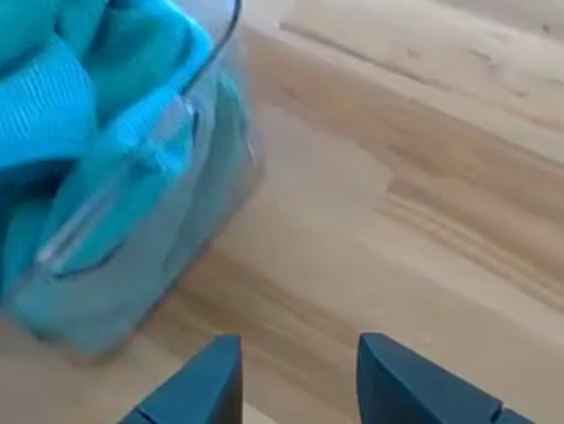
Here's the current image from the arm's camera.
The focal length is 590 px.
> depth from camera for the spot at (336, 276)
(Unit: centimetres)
27.0 centimetres.
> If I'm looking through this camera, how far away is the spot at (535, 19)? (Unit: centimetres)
30.7 centimetres.
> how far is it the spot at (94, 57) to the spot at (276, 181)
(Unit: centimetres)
10.3 centimetres.
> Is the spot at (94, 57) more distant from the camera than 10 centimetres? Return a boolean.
True
